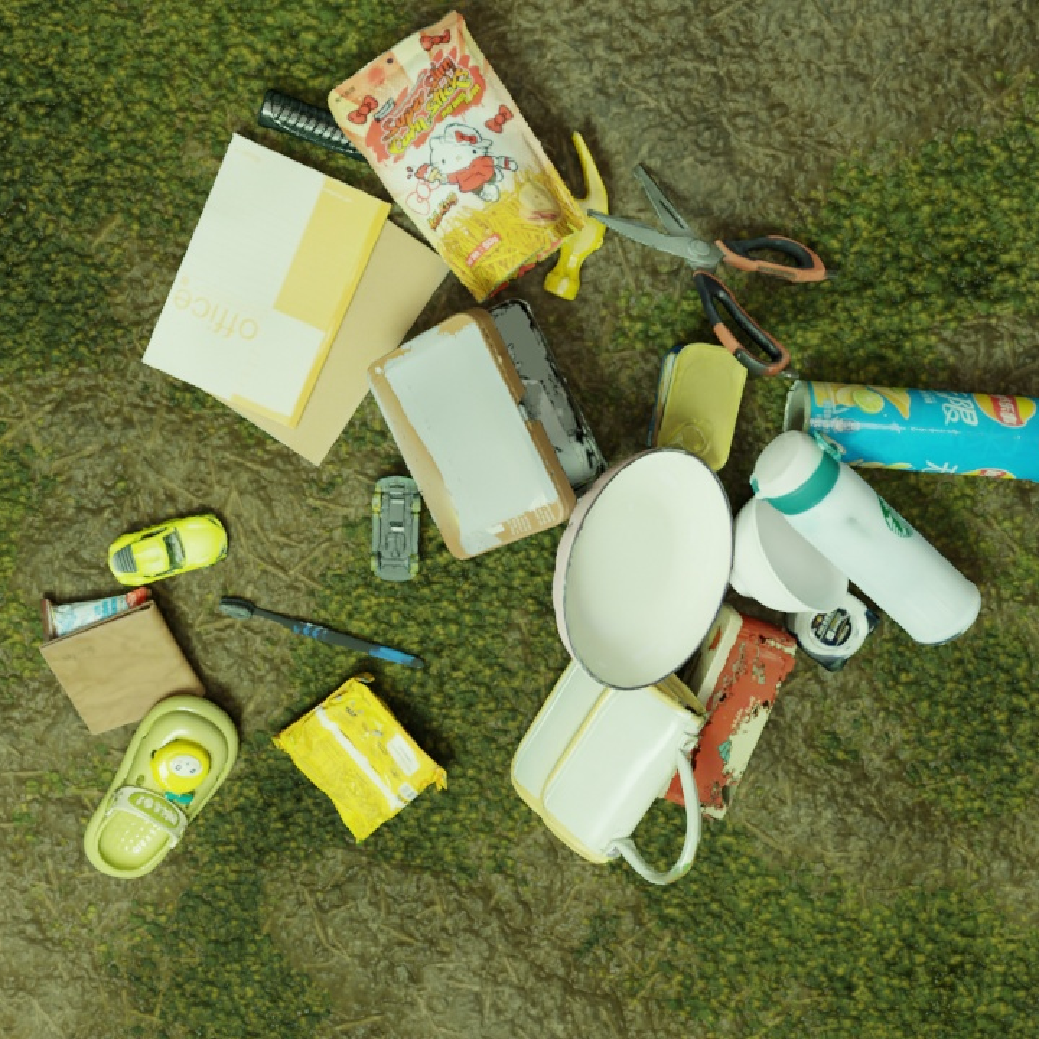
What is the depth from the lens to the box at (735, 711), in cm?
111.9
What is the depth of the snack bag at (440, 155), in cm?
104.9
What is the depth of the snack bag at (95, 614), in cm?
116.3
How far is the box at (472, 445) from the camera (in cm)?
105.4
